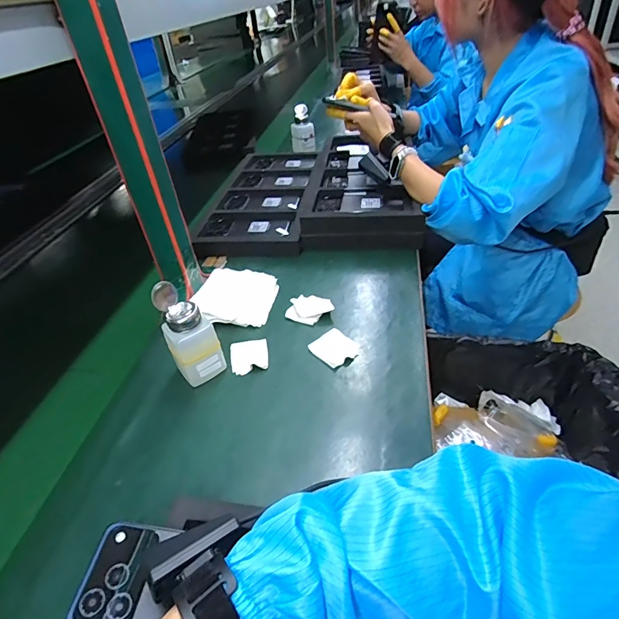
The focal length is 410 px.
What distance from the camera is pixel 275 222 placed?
79.4 cm

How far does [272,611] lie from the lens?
0.822ft

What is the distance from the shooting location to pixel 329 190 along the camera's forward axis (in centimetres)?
80.1

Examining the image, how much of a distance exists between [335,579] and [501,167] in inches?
23.79

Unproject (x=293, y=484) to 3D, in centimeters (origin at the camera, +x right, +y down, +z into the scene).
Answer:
(-1.6, 17.6, 41.0)

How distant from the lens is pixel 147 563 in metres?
0.319

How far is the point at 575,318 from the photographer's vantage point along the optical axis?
1.370 metres

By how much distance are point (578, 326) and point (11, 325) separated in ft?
6.183

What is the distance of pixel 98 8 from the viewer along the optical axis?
401mm

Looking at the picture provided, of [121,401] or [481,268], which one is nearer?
[121,401]

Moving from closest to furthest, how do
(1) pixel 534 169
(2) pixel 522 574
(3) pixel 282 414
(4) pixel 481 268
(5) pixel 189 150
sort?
(2) pixel 522 574, (3) pixel 282 414, (1) pixel 534 169, (4) pixel 481 268, (5) pixel 189 150

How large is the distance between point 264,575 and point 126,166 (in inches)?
18.17

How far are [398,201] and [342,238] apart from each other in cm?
13.3

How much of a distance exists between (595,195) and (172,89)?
6.565 ft

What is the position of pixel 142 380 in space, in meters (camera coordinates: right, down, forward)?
(-0.222, 0.095, 0.541)

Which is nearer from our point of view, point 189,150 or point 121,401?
point 121,401

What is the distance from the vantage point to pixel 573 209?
0.757m

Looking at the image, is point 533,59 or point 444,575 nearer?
point 444,575

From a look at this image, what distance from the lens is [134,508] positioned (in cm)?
40.6

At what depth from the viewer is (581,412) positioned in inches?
25.53

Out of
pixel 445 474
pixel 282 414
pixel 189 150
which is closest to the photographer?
pixel 445 474

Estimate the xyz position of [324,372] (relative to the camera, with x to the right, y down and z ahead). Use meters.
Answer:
(0.019, 0.080, 0.519)

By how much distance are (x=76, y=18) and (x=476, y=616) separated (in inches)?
24.09
